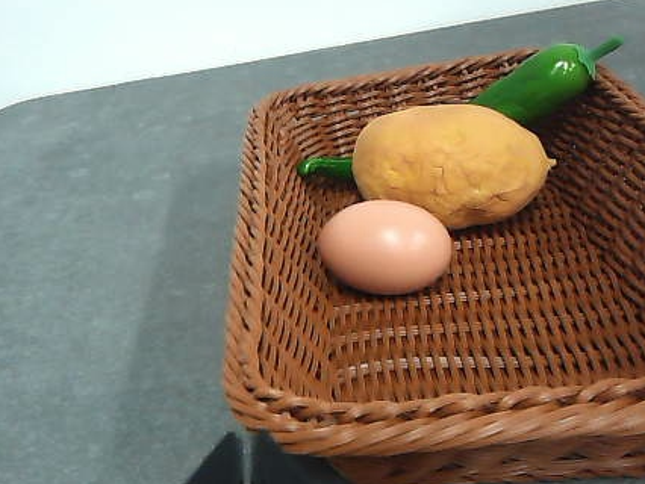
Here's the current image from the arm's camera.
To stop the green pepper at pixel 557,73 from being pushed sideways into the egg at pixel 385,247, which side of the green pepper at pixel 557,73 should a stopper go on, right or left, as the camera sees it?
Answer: left
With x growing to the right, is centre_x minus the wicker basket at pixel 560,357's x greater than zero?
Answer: no
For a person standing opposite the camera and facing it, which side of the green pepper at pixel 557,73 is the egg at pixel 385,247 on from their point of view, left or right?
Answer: right
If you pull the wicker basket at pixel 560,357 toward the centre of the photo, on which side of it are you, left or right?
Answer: left
